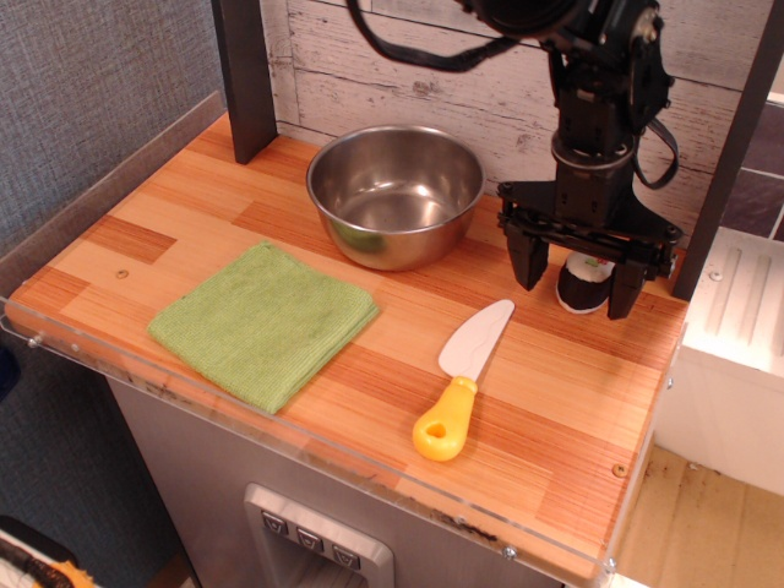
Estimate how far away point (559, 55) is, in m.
0.347
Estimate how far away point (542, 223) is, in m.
0.426
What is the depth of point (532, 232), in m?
0.422
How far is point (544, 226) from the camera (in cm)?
42.5
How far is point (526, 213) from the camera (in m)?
0.423
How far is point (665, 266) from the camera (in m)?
0.394
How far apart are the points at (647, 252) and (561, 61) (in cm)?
11.2
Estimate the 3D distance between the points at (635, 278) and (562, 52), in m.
0.134
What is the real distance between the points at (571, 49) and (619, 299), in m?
0.161
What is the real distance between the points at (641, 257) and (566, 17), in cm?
17.2
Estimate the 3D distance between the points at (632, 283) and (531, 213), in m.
0.068
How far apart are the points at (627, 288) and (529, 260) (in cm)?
5.9
